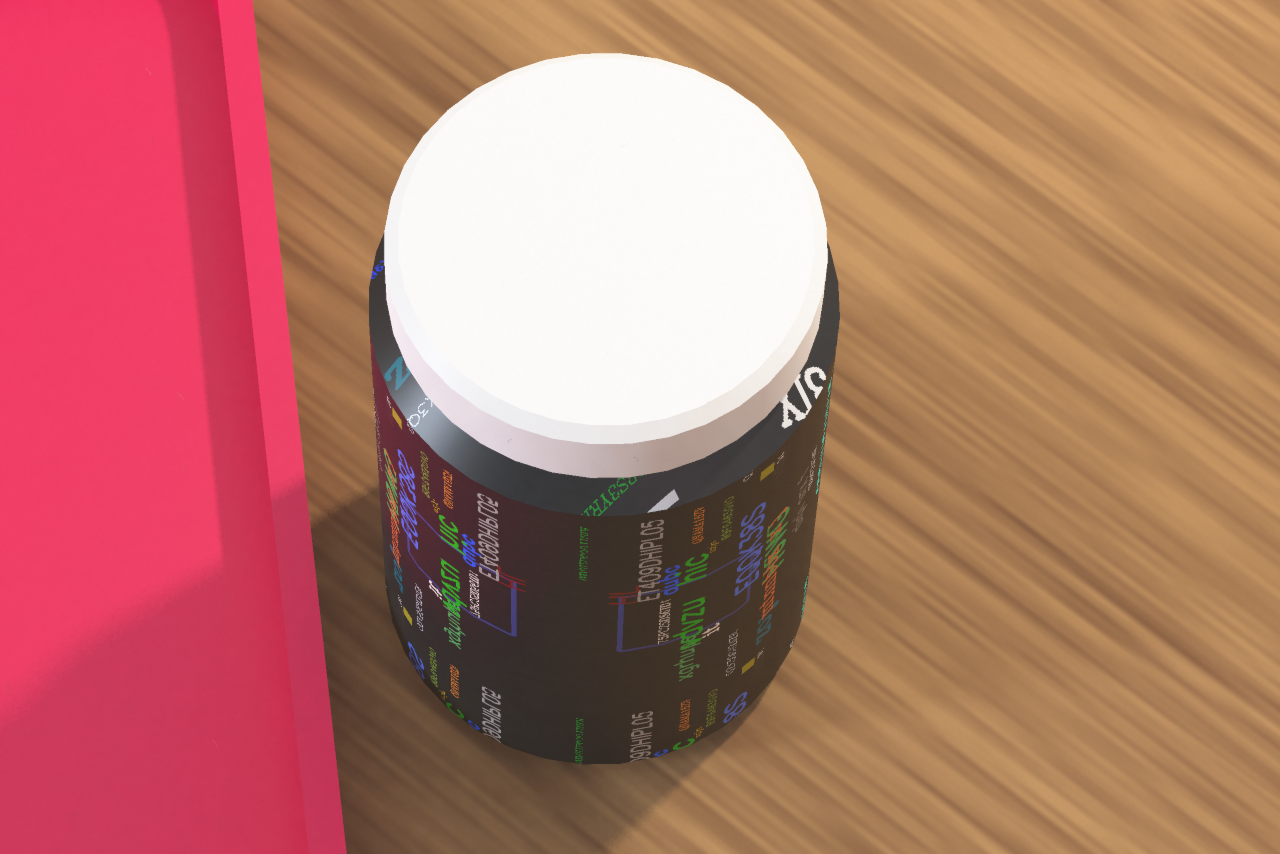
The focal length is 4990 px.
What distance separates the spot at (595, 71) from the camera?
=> ~727 mm
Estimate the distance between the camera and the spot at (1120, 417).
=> ~838 mm
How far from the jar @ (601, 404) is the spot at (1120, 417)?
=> ~160 mm
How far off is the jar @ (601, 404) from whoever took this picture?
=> ~703 mm
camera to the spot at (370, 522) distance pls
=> ~827 mm
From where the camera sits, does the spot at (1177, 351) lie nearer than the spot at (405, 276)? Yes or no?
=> no
